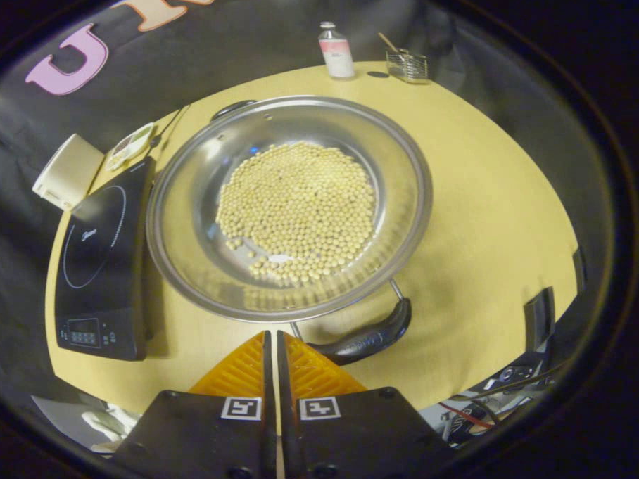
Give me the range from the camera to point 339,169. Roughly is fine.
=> 10 in from the camera.
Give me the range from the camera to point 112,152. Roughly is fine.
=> 16 in from the camera.
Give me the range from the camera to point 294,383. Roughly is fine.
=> 3 in from the camera.
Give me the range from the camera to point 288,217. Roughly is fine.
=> 10 in from the camera.
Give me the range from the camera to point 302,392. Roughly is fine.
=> 3 in from the camera.
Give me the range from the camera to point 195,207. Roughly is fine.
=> 9 in from the camera.
